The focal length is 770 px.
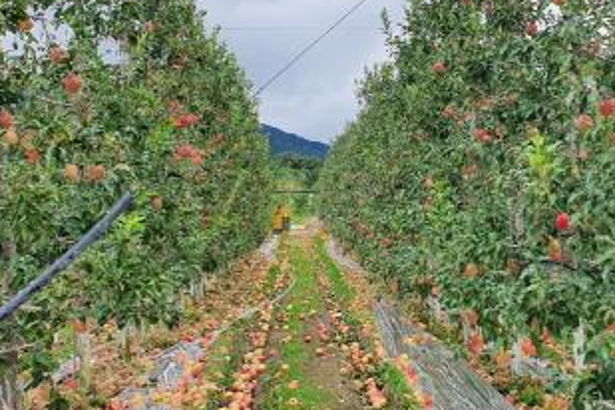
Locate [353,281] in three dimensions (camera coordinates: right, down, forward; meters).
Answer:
(1.36, 2.27, 22.71)

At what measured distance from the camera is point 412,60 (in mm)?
15296

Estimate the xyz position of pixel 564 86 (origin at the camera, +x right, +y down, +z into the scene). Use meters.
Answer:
(2.14, -0.98, 6.46)

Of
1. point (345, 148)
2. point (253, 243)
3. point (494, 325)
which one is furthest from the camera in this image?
point (345, 148)

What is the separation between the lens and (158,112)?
11.3 metres

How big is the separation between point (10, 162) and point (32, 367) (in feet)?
7.08

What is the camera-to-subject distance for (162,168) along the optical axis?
437 inches

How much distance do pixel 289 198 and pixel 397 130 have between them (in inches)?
2358

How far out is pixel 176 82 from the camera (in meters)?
12.9

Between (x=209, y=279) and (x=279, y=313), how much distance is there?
518cm

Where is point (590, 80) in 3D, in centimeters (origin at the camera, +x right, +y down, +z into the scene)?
(178, -78, 486)

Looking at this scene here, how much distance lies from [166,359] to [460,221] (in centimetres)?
468

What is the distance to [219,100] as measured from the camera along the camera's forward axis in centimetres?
1831

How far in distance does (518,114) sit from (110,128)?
3.95 m

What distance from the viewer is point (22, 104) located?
6.06 meters

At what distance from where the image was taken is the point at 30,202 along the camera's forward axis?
17.8ft

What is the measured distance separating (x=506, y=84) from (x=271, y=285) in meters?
13.6

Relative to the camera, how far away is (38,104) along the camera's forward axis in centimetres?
602

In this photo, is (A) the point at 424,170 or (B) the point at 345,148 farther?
(B) the point at 345,148

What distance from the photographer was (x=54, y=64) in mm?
6375

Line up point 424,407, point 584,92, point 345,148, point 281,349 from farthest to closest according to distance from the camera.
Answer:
point 345,148
point 281,349
point 424,407
point 584,92

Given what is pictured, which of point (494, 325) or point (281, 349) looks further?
point (281, 349)

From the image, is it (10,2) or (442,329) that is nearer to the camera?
(10,2)
